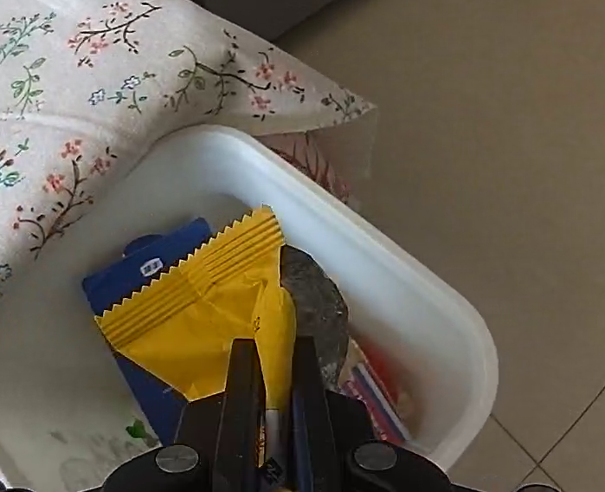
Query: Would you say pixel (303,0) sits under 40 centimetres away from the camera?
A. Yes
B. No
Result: B
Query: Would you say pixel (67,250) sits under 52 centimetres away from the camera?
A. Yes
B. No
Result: A
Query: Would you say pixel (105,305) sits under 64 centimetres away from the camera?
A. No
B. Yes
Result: B
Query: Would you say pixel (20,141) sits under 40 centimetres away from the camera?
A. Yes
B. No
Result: A
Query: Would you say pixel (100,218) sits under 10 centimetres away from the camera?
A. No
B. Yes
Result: A
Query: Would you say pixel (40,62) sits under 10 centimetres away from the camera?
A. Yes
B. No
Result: B
